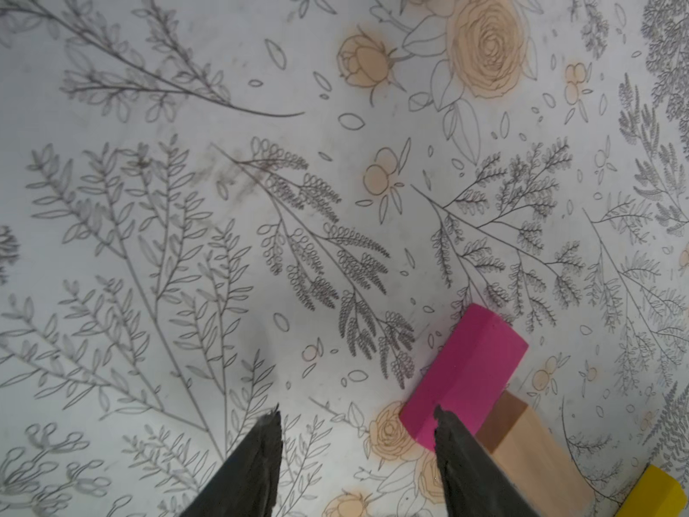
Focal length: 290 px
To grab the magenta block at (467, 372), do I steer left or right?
right
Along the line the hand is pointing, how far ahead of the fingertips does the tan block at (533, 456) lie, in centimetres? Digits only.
2.6
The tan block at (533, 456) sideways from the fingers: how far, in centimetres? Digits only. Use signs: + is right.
9.2
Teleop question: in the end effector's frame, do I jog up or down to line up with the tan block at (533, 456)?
down
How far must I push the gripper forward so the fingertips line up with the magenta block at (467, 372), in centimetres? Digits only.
2.7
